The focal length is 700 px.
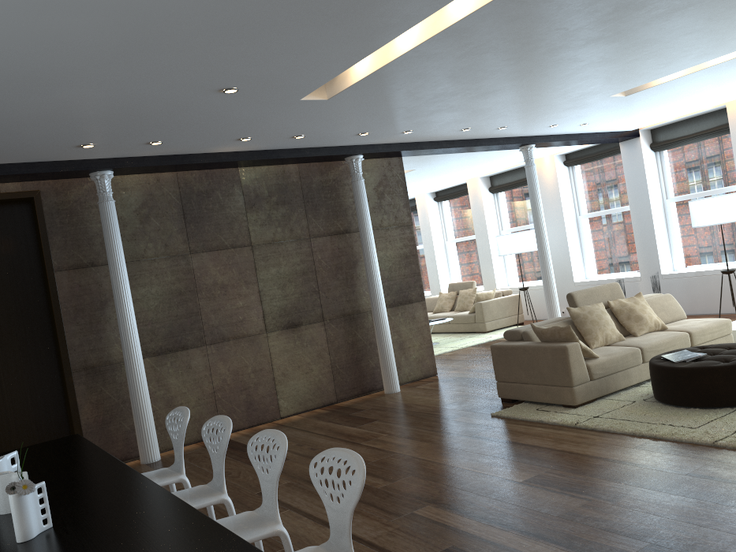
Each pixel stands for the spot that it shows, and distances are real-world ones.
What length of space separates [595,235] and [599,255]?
364mm

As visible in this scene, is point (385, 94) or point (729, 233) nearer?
point (385, 94)

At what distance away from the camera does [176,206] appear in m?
7.51

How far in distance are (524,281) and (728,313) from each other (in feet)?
14.6

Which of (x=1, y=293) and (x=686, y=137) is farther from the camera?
(x=686, y=137)

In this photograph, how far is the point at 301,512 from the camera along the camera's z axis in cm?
467

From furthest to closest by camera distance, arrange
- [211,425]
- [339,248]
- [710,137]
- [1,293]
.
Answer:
1. [710,137]
2. [339,248]
3. [1,293]
4. [211,425]

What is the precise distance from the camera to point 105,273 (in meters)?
7.07

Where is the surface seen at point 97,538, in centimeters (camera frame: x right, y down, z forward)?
(-99, 96, 255)

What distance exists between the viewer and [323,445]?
643cm

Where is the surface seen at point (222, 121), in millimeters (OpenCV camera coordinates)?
(-1262, -1333, 6060)

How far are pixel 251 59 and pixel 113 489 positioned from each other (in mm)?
2749

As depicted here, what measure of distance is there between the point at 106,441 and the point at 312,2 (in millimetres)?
5022

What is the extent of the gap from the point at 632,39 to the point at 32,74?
14.4 ft

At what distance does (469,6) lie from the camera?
4.34 meters

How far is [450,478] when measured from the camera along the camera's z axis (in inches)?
192

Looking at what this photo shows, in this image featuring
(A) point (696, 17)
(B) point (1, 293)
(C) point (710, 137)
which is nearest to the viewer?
(A) point (696, 17)

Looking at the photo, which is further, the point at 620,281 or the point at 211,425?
the point at 620,281

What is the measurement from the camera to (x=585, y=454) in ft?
16.1

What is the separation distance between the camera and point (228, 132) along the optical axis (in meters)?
6.52

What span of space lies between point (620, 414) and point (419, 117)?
139 inches

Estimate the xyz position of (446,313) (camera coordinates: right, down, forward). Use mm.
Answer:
(1560, 742, 13831)

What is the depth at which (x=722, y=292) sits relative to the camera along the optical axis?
10.3 meters
